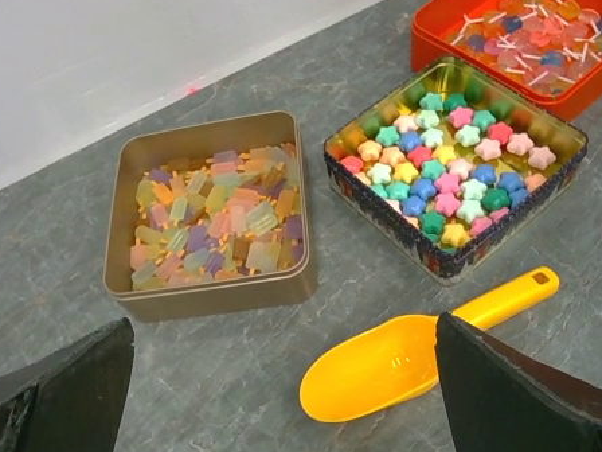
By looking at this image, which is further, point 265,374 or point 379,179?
point 379,179

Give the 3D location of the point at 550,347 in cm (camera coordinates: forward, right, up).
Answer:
(41.9, 20.0, -9.8)

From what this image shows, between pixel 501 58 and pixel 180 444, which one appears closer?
pixel 180 444

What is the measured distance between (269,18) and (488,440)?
2.015 ft

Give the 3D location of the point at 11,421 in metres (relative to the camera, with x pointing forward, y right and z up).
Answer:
(0.082, -0.047, -0.032)

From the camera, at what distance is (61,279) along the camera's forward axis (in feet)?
1.75

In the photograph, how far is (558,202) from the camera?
0.49 meters

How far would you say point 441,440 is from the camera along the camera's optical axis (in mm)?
394

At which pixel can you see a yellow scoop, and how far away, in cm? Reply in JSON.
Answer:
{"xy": [415, 349], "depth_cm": 41.2}

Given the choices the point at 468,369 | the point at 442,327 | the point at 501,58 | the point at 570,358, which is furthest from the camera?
the point at 501,58

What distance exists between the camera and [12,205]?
0.60 metres

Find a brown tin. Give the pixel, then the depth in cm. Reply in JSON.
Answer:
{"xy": [214, 302], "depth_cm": 46.1}

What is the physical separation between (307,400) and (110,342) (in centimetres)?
27.7

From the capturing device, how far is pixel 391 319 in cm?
45.4

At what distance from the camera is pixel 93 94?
60.6 cm

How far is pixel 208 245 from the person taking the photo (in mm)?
513

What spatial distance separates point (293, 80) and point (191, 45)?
0.12 m

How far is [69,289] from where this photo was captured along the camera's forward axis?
0.53 m

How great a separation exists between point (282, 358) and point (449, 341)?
329 millimetres

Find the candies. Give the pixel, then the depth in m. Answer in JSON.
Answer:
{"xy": [207, 214], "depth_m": 0.536}
